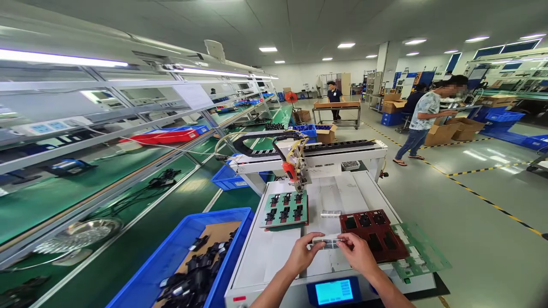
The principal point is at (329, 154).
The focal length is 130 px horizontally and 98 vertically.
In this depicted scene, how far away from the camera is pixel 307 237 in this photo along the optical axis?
430mm

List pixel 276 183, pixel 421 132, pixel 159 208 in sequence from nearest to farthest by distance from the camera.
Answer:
pixel 276 183 < pixel 159 208 < pixel 421 132

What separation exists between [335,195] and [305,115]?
4364mm

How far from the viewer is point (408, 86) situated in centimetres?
374.8

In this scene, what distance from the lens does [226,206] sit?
1054 millimetres

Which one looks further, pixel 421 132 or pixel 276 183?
pixel 421 132

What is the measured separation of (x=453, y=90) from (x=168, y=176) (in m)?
3.490

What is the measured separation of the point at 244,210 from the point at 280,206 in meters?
0.272

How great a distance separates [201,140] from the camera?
1.076 meters

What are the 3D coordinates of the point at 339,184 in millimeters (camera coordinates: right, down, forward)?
(66, 255, 852)

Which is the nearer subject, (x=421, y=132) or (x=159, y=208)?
(x=159, y=208)

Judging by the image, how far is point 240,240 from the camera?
659mm

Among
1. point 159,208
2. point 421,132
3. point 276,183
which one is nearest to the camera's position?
point 276,183

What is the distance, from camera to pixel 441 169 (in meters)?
2.247

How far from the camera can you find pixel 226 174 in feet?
3.888

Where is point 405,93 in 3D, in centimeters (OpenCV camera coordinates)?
(210.7, -222.2, 369.8)

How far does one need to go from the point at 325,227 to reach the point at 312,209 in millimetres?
155

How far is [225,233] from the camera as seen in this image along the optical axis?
79.7 centimetres

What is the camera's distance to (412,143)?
2.047 metres

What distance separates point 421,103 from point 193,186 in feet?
8.694

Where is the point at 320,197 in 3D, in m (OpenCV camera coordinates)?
(-0.054, 0.344, 0.807)

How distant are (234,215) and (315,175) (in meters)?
0.579
